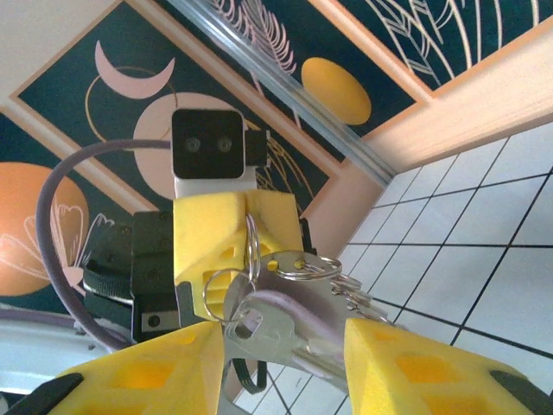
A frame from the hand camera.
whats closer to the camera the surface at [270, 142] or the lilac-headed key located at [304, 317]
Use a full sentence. In the comparison between the surface at [270, 142] and the lilac-headed key located at [304, 317], the closer to the camera is the lilac-headed key located at [304, 317].
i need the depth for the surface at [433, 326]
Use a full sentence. From where the picture was taken, the surface at [433, 326] is about 36 centimetres away.
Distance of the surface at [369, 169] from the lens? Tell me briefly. The surface at [369, 169] sits 82 centimetres from the camera.
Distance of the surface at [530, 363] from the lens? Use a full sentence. The estimated depth of the surface at [530, 363] from the camera is 26 centimetres.
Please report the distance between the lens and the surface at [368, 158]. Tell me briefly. The surface at [368, 158] is at a depth of 81 centimetres.
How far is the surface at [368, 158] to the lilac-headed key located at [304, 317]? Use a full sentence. Taking depth into account, the surface at [368, 158] and the lilac-headed key located at [304, 317] are 75 centimetres apart.
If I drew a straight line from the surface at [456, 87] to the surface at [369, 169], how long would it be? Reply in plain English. Straight-line distance, the surface at [456, 87] to the surface at [369, 169]: 32 centimetres.
